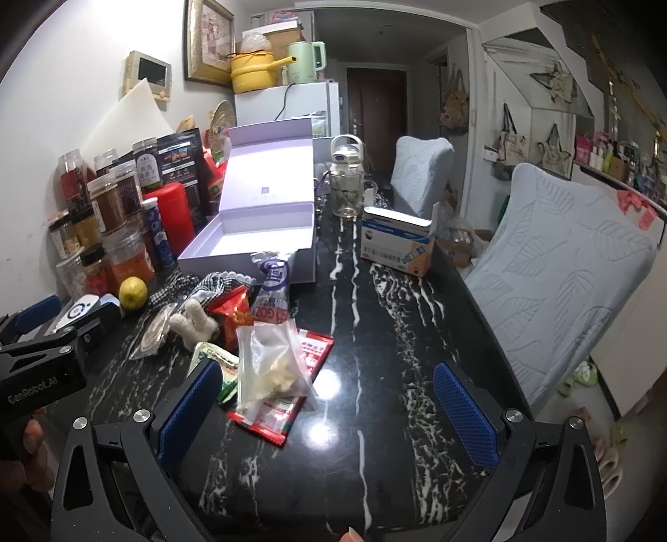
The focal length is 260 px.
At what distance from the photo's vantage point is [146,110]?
0.478m

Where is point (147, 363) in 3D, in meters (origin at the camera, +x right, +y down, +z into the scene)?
(-0.233, 0.102, 0.259)

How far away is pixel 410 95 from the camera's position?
295.5cm

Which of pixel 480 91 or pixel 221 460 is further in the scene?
pixel 480 91

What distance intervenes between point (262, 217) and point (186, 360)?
0.371 m

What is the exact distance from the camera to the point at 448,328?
29.8cm

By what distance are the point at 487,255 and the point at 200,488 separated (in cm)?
74.0

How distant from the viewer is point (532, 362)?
1.231 feet

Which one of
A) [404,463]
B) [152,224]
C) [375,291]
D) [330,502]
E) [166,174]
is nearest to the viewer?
[330,502]

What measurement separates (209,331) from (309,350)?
0.390ft

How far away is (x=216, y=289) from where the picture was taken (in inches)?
11.74

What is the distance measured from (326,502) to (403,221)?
1.179 ft

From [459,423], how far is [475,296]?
613 mm

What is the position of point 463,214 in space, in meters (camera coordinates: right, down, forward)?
(1.177, -0.606, 1.966)

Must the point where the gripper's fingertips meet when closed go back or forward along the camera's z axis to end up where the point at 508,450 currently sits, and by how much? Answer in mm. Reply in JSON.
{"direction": "back", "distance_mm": 83}

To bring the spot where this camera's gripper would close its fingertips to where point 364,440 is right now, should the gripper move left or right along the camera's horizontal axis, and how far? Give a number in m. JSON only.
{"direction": "right", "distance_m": 0.030}

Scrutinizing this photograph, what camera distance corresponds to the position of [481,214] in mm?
1897

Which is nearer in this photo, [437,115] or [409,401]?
[409,401]

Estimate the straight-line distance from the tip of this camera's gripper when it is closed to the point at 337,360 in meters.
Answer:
0.149

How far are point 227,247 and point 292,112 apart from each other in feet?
2.913

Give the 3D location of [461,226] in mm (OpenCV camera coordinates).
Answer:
(1071, -464, 1834)

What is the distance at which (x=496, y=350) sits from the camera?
26.0 centimetres

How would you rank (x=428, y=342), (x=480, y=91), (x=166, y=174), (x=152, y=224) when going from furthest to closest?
1. (x=480, y=91)
2. (x=166, y=174)
3. (x=152, y=224)
4. (x=428, y=342)

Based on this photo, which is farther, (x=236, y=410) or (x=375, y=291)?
(x=375, y=291)

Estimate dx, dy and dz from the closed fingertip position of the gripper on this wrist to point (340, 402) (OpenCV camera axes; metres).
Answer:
(0.011, 0.076, 0.097)

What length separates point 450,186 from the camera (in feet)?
7.295

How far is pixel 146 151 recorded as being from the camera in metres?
0.373
